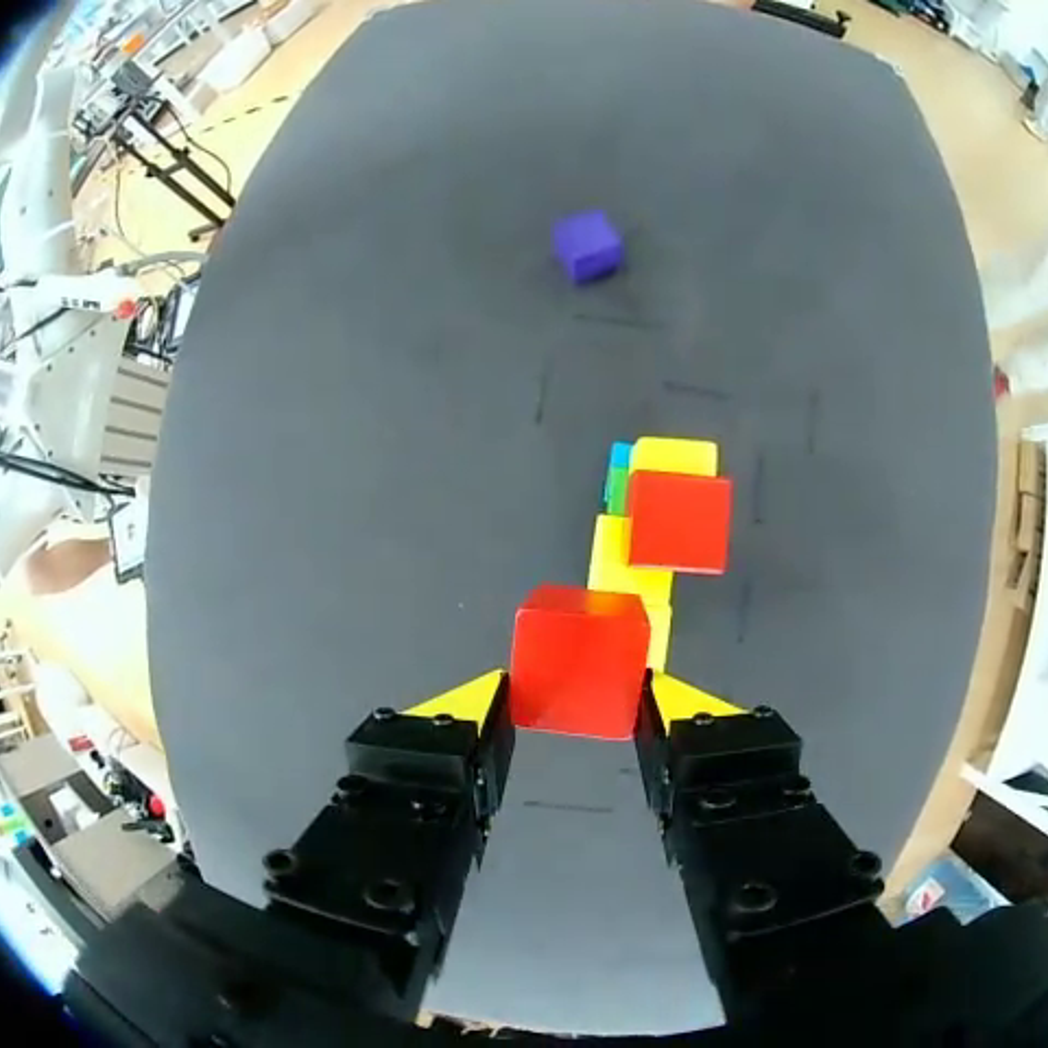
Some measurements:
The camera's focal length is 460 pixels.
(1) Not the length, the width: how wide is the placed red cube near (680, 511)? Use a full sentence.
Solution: To grasp the placed red cube near (680, 511), the gripper must open about 3.0 centimeters.
